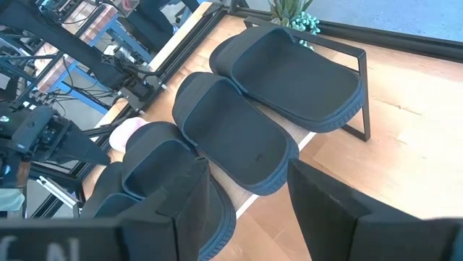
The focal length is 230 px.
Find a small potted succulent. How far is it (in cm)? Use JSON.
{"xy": [290, 17], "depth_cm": 46.6}
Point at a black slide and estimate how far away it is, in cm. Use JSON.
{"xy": [312, 90], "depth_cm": 24.9}
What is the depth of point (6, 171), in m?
0.284
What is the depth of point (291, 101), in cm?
25.6
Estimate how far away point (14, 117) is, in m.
0.304
